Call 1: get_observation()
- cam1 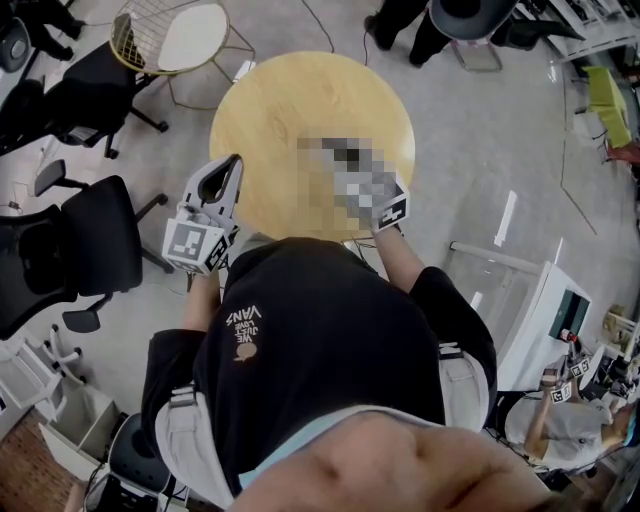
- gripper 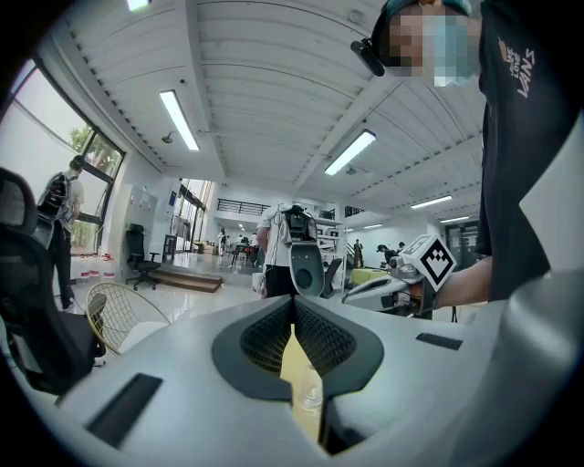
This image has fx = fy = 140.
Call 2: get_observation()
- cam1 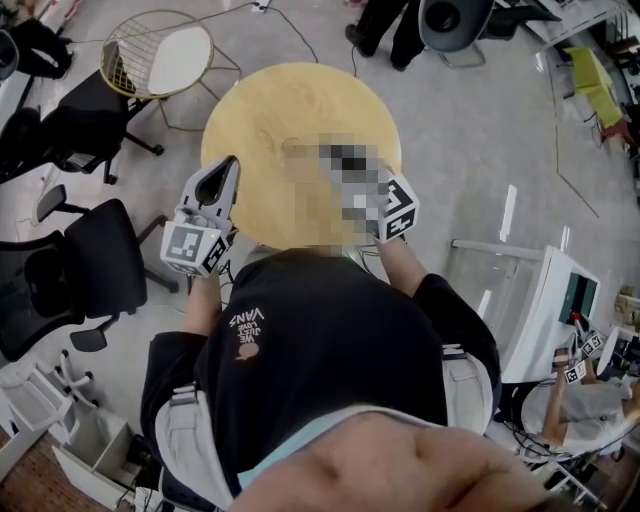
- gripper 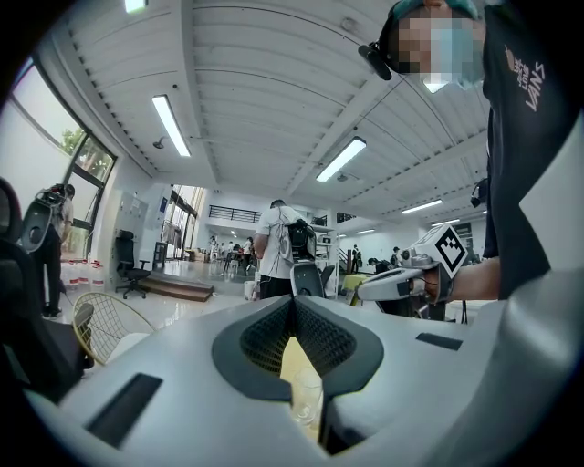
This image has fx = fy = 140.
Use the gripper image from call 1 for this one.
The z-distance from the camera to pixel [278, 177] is 3.73 meters.
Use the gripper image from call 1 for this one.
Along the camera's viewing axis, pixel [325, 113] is 1.65 meters out.
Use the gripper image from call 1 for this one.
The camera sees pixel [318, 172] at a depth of 3.32 meters.
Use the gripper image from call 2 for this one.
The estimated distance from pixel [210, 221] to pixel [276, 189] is 2.94 meters.
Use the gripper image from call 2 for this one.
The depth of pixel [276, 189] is 4.03 meters.
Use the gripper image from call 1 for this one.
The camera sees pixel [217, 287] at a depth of 2.75 meters.
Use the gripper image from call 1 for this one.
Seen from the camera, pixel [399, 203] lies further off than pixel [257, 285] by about 1.22 meters.
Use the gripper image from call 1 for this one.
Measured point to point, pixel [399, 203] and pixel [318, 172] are 3.40 meters apart.
